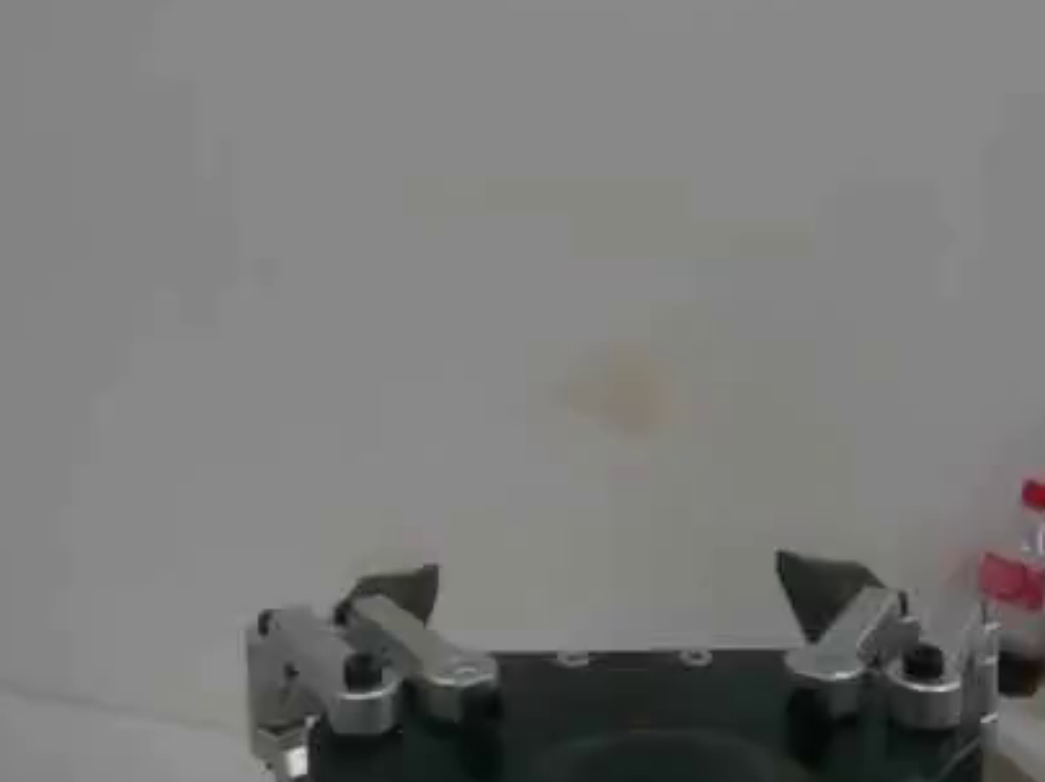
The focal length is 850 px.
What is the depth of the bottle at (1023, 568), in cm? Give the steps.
Physical size ~ 16.1 cm
Edge pixels: (1023, 486), (1023, 695)
Apparent size = 695 - 486 = 209 px
Distance from the camera = focal length * physical size / apparent size = 850 * 16.1 / 209 = 65.5 cm
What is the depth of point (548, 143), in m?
0.634
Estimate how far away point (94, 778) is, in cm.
51.6
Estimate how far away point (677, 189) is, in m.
0.648
